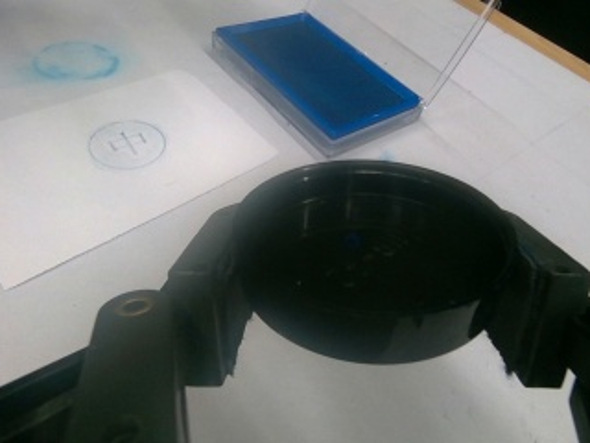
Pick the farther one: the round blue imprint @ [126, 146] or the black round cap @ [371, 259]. the round blue imprint
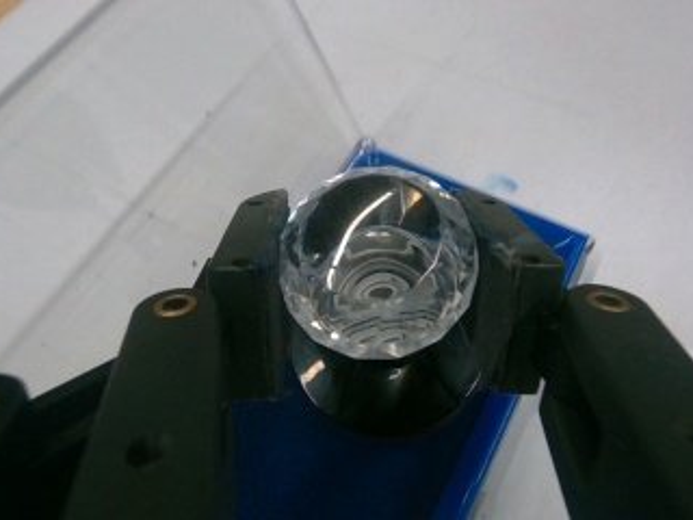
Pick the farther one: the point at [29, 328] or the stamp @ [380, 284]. the point at [29, 328]
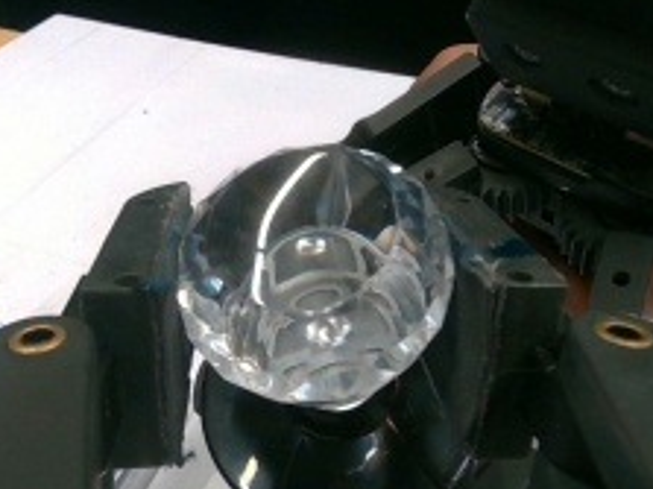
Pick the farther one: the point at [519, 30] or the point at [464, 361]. the point at [519, 30]
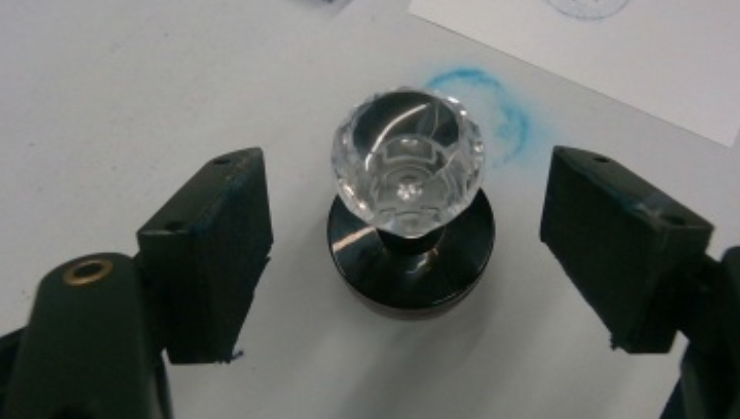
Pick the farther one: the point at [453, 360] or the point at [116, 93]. the point at [116, 93]
